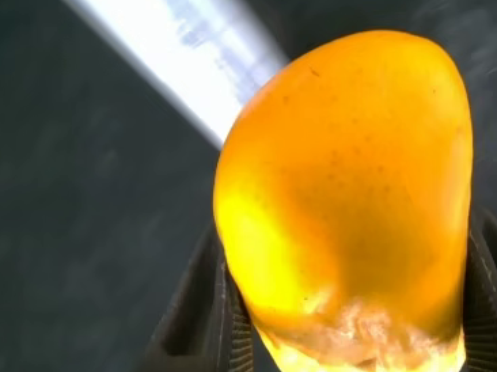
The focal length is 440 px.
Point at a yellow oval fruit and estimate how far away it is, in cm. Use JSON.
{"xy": [341, 186], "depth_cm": 7.4}
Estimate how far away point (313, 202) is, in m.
0.075
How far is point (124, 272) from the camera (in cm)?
20.5
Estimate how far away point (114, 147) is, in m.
0.174
